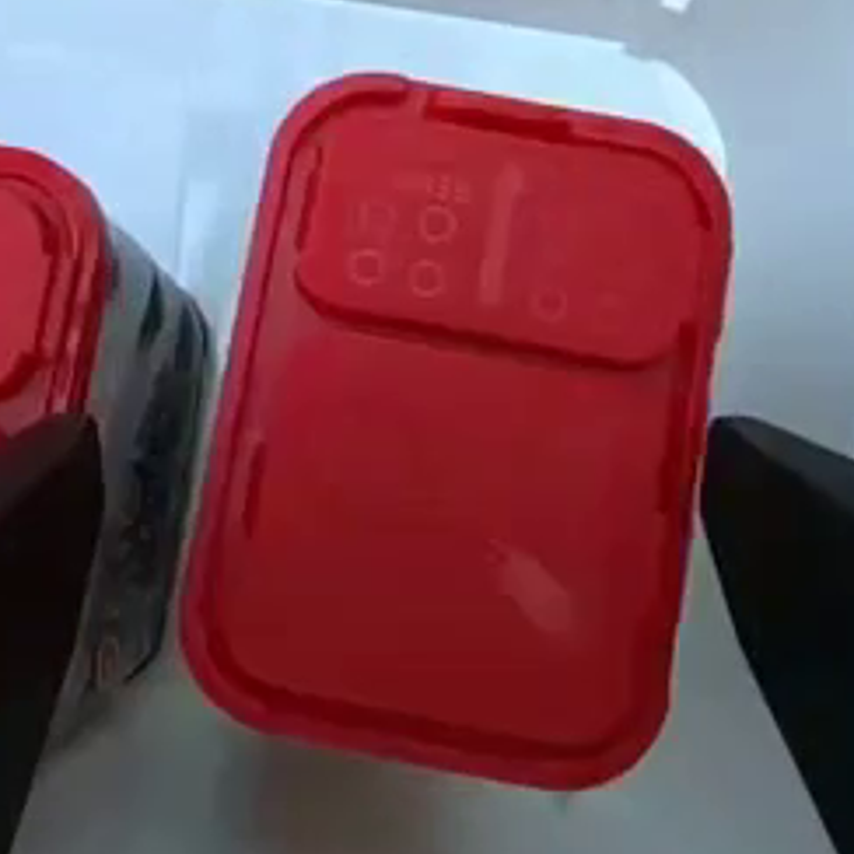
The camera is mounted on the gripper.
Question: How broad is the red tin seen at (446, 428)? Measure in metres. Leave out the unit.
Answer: 0.045

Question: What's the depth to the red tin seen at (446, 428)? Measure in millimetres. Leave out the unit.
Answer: 107

